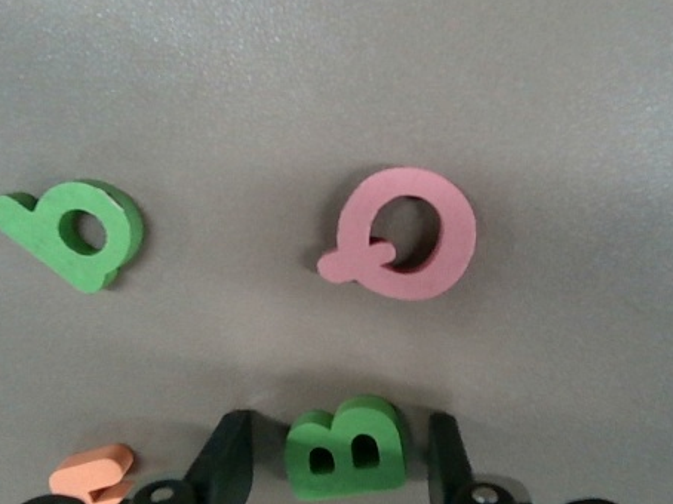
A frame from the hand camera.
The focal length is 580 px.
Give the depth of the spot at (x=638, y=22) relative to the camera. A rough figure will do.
5 in

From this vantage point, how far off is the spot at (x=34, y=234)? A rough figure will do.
6 in

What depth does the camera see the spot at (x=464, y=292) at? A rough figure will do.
6 in

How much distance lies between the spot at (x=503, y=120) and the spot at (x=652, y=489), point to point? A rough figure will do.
4 in

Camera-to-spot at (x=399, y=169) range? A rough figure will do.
5 in

